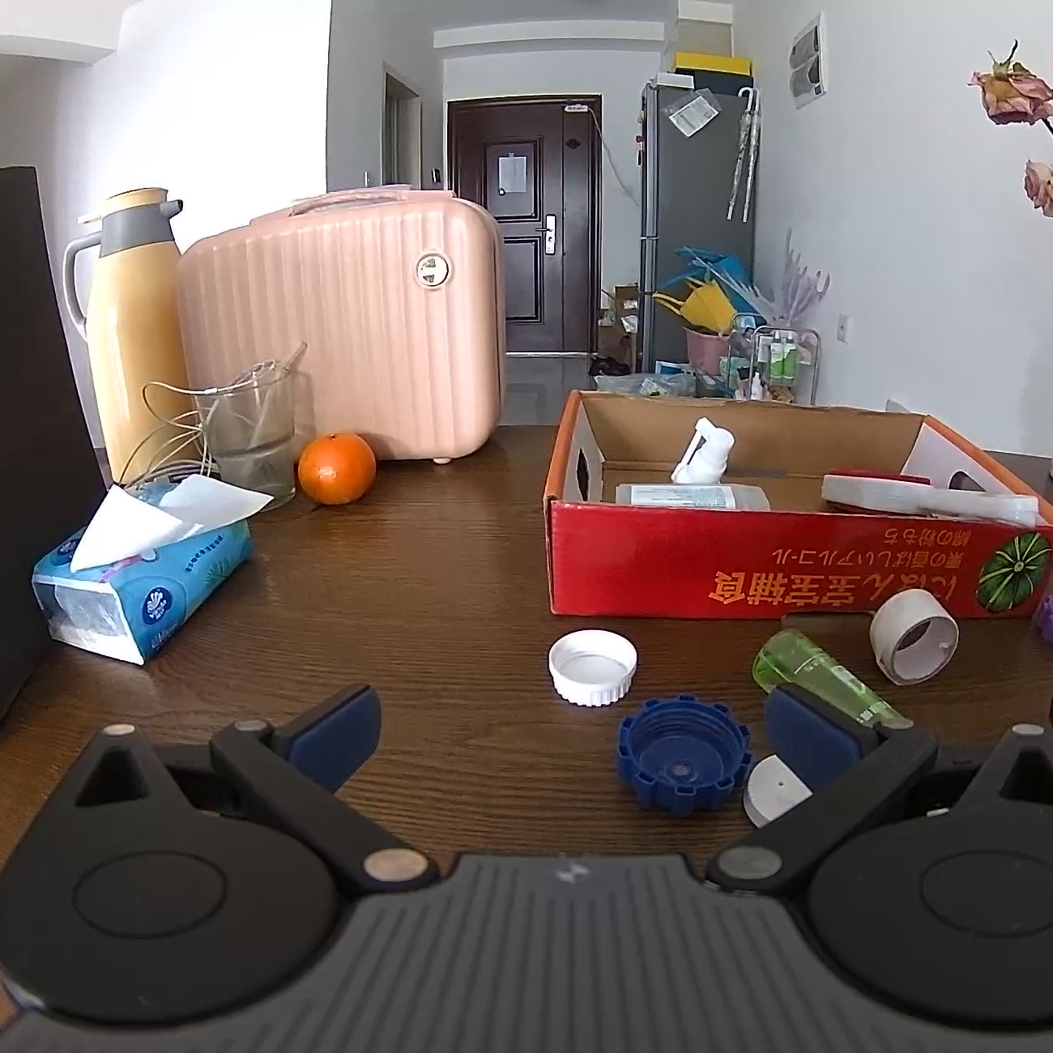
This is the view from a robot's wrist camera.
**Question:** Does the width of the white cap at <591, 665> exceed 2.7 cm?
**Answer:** Yes

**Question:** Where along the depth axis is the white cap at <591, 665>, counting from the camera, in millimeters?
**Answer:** The depth is 283 mm.

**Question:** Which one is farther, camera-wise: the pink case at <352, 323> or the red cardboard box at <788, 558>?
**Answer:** The pink case is farther.

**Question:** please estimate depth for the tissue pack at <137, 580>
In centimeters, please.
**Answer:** Roughly 27 cm from the viewpoint.

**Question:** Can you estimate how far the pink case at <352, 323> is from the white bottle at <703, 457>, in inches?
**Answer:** Best guess: 12 in.

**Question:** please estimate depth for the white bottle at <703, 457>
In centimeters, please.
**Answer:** About 34 cm.

